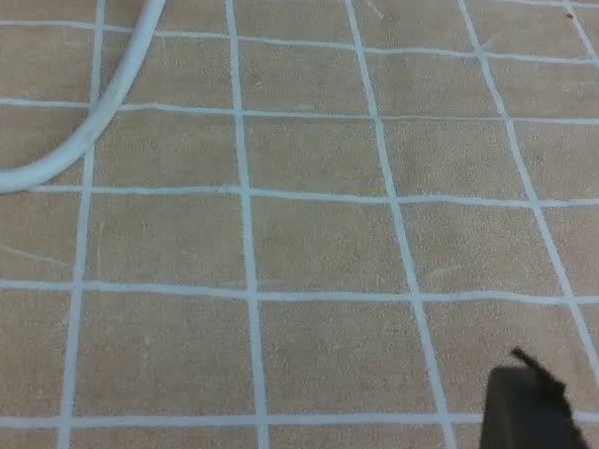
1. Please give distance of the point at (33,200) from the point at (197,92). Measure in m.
roughly 0.074 m
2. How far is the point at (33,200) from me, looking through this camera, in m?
roughly 0.264 m
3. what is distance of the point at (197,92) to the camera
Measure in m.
roughly 0.310 m
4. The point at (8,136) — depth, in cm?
roughly 27.9 cm
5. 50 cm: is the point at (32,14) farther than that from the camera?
no
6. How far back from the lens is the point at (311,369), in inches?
roughly 9.6 in
